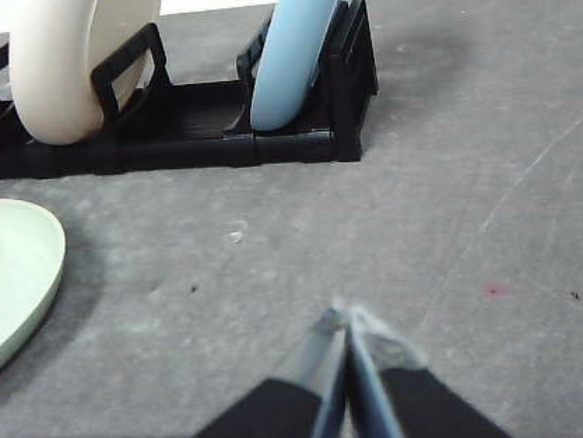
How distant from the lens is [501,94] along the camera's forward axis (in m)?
0.46

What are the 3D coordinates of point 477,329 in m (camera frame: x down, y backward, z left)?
(0.050, -0.280, -0.084)

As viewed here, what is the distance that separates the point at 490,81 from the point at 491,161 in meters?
0.12

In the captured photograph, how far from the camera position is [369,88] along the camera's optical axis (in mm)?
500

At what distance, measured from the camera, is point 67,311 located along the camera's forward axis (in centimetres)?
35.9

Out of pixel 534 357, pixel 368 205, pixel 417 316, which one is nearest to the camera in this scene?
pixel 534 357

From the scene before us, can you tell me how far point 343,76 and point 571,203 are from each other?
161 mm

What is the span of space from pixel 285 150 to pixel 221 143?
4.7 cm

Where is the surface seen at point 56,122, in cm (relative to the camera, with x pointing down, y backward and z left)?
(-6.5, -44.1, 15.7)

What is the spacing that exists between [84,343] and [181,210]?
0.12 meters

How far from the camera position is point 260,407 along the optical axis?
89 millimetres

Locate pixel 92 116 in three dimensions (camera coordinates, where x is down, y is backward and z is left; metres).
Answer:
(-0.074, -0.468, 0.142)

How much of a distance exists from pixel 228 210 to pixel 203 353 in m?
0.12

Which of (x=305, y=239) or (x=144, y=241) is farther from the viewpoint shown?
(x=144, y=241)

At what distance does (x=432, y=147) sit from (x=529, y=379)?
200 mm

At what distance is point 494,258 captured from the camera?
1.035 feet

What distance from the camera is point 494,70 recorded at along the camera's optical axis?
495 mm

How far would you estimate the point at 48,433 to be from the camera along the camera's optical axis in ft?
0.95

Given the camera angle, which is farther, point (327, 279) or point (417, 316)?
point (327, 279)

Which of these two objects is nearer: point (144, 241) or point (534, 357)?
point (534, 357)

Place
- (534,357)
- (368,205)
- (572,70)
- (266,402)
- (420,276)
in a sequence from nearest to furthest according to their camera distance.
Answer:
(266,402) < (534,357) < (420,276) < (368,205) < (572,70)

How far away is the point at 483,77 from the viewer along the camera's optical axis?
0.49 m

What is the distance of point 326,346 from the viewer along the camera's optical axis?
108mm
